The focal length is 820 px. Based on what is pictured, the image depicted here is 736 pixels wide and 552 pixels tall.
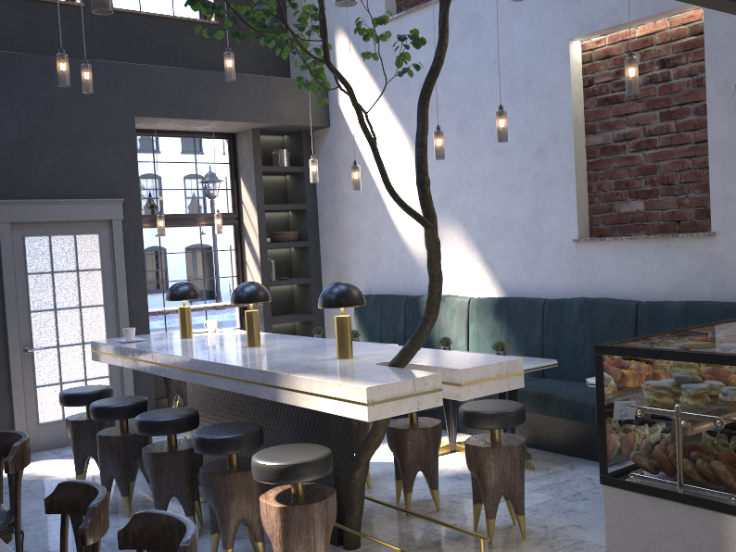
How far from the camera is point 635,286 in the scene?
20.3 ft

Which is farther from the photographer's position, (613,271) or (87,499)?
(613,271)

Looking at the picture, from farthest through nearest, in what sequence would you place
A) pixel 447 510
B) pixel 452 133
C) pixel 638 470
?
pixel 452 133 > pixel 447 510 > pixel 638 470

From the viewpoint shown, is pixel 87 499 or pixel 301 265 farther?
pixel 301 265

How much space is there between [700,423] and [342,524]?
2.66m

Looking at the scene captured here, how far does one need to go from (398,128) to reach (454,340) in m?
2.26

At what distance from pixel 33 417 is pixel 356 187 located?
349cm

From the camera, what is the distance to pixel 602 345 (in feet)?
8.48

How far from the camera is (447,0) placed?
3951 mm

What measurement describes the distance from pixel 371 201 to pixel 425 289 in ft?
3.99

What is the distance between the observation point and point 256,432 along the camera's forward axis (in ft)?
13.9

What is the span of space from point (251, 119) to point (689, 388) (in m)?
6.90

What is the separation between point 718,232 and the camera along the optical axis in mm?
5620

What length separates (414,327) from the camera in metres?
7.98

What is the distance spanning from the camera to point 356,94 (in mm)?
8787

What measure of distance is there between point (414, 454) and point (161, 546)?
2.55m

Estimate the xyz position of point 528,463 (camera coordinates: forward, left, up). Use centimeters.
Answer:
(581, -114, -133)

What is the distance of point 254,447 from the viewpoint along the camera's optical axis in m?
4.23

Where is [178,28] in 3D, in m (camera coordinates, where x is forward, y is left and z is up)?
(8.93, 2.04, 2.67)

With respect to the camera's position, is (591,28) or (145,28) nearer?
(591,28)

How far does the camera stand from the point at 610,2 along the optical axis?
244 inches

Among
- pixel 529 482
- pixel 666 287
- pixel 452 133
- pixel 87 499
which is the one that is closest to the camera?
pixel 87 499

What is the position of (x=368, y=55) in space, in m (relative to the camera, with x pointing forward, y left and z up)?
(4.29, 0.00, 1.15)
